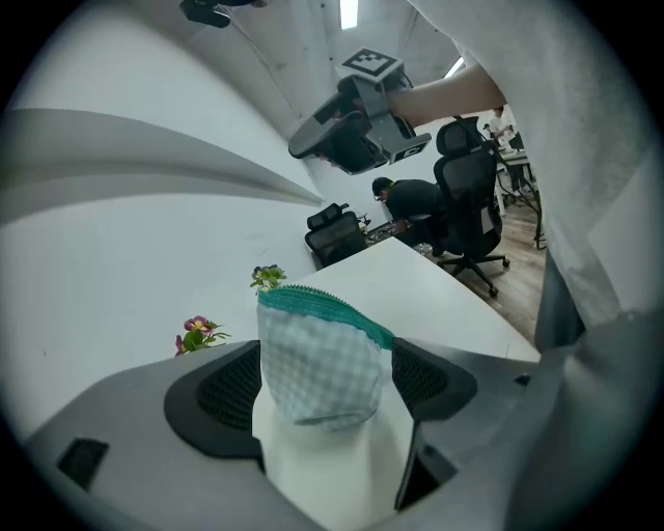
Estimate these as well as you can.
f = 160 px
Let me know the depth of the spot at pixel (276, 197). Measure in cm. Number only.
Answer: 136.5
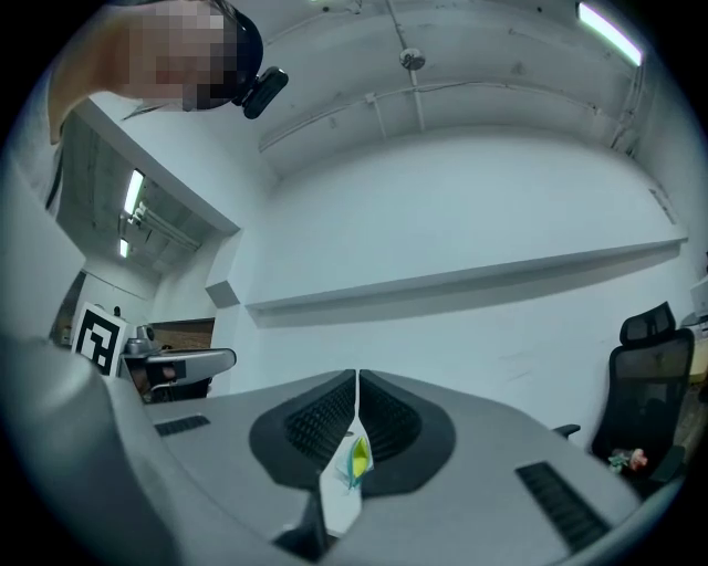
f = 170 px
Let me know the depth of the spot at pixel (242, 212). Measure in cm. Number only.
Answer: 130.9
